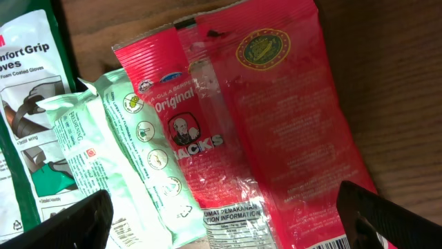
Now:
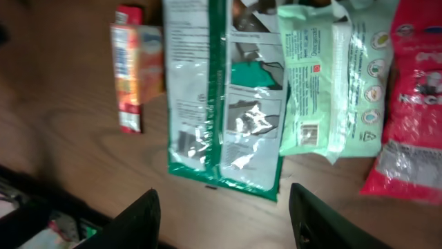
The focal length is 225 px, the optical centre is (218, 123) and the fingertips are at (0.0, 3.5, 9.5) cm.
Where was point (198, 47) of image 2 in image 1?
out of view
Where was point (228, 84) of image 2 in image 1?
[37, 198]
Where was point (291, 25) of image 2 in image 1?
[54, 117]
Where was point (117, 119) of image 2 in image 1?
out of view
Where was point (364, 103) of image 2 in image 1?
[154, 173]
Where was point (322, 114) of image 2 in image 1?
[123, 201]
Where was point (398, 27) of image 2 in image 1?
[138, 85]
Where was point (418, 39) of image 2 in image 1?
[152, 92]
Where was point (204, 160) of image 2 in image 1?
out of view
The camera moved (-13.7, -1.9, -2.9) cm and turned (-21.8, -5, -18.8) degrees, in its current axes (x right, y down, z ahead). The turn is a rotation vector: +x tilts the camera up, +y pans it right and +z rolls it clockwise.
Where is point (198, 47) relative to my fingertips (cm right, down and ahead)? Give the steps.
Match in image 1: out of view, so can't triangulate
Depth by eye ≈ 21.8 cm
Right of the camera = (x - centre x) × depth / focal length = (198 - 218) × 21.8 / 225 = -1.9 cm
Down from the camera = (y - centre y) × depth / focal length = (47 - 123) × 21.8 / 225 = -7.4 cm
From the fingertips = (right, down, depth) - fingertips = (-1.9, -7.4, 21.8) - (0.0, 3.5, 9.5) = (-1.9, -10.9, 12.3) cm
Between the fingers? no
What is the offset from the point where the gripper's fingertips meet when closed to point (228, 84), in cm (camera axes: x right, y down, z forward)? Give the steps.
Match in image 1: (37, 198)
Lens distortion: small
Without the rotation = (37, 198) rotated by (21.8, 5, 18.8) degrees = (68, 55)
Parallax in x = 68 - 228 = -160 px
Pixels from centre = 68 - 218 = -150 px
Depth = (focal length × move right - pixels from centre × move ahead) / parallax = (225 × (-13.7) - (-150) × (-2.9)) / (-160) = (-3082.5 - 435) / (-160) = -3517.5 / (-160) = 22.0 cm
Right of the camera = (x - centre x) × depth / focal length = (228 - 218) × 22.0 / 225 = 1.0 cm
Down from the camera = (y - centre y) × depth / focal length = (84 - 123) × 22.0 / 225 = -3.8 cm
From the fingertips = (right, down, depth) - fingertips = (1.0, -3.8, 22.0) - (0.0, 3.5, 9.5) = (1.0, -7.3, 12.5) cm
Between the fingers? no
